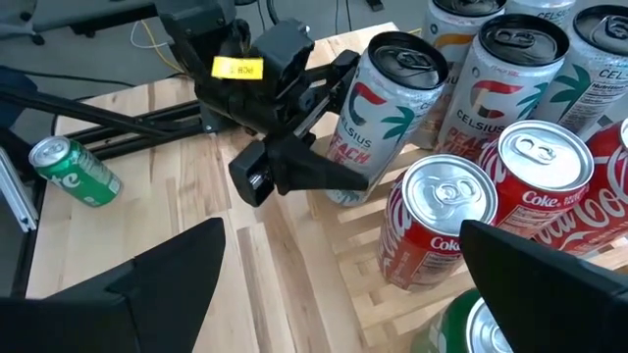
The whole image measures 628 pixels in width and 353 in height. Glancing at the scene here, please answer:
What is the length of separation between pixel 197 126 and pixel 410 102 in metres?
0.502

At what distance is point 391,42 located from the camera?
0.213 metres

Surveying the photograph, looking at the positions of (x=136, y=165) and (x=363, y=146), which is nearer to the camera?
(x=363, y=146)

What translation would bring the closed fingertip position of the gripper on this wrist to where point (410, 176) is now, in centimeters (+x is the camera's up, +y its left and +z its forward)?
(1.9, -4.5, 8.7)

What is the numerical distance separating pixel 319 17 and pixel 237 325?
2227mm

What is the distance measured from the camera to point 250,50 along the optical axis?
9.83 inches

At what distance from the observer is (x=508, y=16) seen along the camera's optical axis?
0.215 m

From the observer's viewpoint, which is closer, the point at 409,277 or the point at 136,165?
the point at 409,277

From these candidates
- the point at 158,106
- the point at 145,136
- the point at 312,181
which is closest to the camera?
the point at 312,181

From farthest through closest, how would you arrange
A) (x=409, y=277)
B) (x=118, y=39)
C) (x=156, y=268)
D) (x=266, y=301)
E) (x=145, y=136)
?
(x=118, y=39)
(x=145, y=136)
(x=266, y=301)
(x=409, y=277)
(x=156, y=268)

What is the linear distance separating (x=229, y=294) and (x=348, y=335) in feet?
0.573

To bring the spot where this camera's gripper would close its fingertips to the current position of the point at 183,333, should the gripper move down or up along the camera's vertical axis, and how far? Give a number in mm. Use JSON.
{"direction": "down", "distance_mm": 21}

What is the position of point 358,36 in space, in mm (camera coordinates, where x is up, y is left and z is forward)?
(320, -88, 727)

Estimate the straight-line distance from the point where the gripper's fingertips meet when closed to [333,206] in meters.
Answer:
0.216

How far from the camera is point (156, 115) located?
2.050ft

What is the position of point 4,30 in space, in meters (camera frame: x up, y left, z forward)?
(1.062, 2.305, 2.318)

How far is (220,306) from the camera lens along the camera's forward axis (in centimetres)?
44.2

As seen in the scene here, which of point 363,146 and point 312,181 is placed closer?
point 363,146

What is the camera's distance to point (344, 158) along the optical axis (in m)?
0.260

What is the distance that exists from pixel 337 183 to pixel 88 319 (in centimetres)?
22.6

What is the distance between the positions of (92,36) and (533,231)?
2.957 m

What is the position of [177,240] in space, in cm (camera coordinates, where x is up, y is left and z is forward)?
(-1.7, 3.8, 8.5)

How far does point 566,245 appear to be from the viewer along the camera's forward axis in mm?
262

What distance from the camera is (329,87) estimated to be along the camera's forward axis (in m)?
0.326

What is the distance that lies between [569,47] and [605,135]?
0.208ft

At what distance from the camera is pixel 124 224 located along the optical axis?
0.520m

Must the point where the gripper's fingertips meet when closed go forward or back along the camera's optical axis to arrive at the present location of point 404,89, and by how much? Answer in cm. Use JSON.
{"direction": "forward", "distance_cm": 8.4}
